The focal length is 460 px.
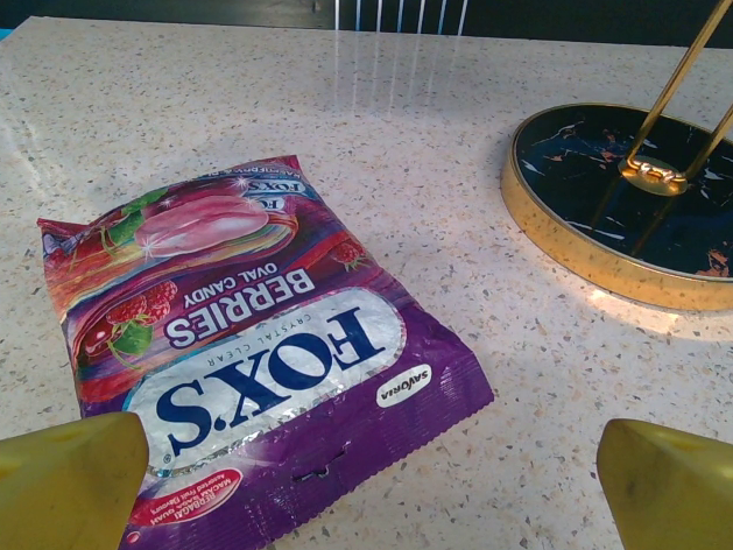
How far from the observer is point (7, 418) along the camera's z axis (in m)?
0.161

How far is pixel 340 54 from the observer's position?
0.371 meters

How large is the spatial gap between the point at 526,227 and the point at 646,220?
0.056 metres

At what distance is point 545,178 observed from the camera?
23.7 cm

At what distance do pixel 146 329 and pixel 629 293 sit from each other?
0.207 meters

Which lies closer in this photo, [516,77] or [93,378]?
[93,378]

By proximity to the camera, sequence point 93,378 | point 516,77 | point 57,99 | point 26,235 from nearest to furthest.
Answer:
point 93,378 < point 26,235 < point 57,99 < point 516,77

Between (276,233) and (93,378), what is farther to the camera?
(276,233)

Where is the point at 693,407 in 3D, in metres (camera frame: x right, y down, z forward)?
(0.130, 0.053, 0.179)

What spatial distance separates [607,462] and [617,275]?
14.2 cm

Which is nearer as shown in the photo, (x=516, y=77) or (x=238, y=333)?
(x=238, y=333)

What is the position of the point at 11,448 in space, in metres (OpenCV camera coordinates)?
(-0.059, 0.029, 0.075)

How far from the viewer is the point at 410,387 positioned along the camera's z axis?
0.528 feet

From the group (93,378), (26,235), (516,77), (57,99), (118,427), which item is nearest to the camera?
(118,427)

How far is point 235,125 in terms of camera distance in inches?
11.56

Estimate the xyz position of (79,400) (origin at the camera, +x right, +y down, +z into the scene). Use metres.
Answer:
(-0.093, 0.041, 0.146)

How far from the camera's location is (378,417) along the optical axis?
155mm

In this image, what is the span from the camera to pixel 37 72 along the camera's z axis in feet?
1.068

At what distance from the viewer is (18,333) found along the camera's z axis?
184 mm

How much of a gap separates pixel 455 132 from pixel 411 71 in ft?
0.293

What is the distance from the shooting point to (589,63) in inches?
15.23

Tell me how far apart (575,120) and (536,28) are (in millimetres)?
183

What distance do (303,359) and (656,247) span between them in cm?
16.9
